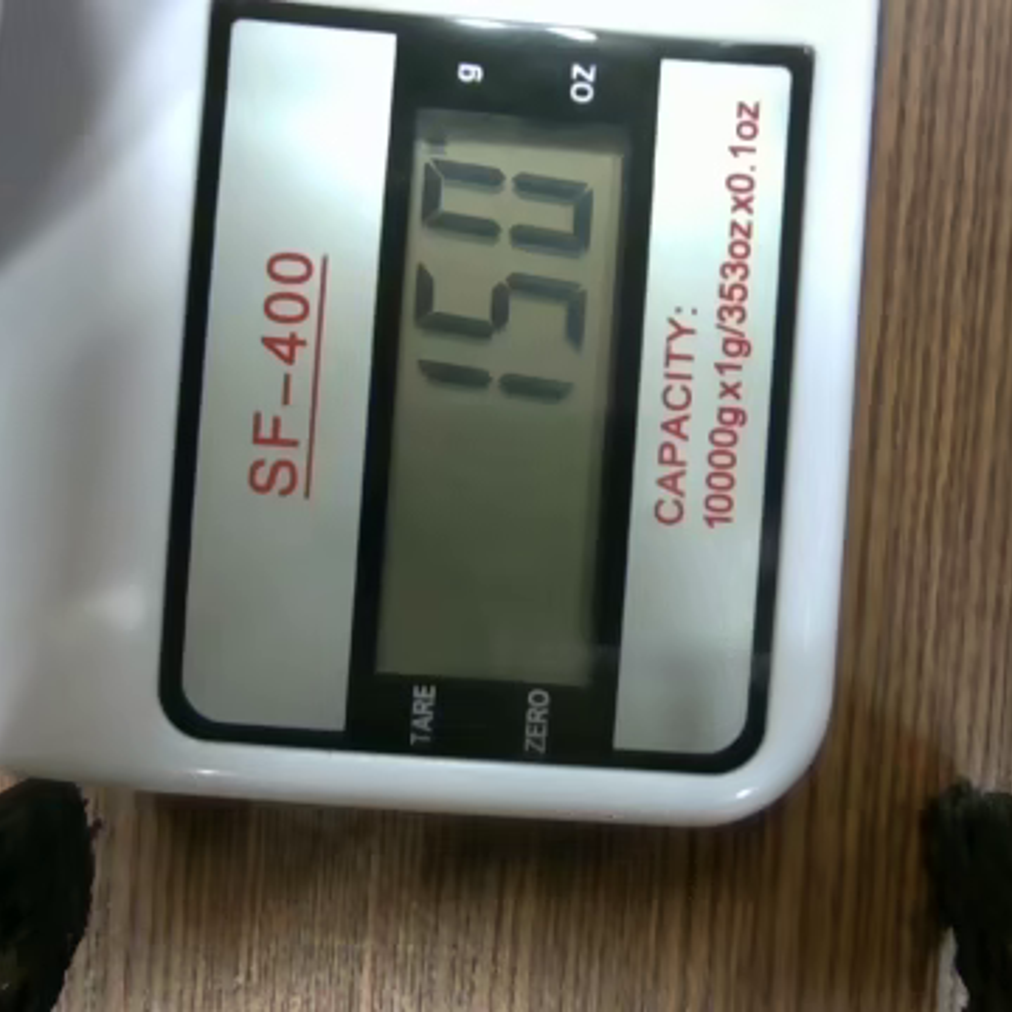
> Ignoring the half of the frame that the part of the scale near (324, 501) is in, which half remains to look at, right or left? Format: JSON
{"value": "right"}
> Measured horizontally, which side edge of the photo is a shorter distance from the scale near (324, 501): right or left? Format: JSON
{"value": "left"}
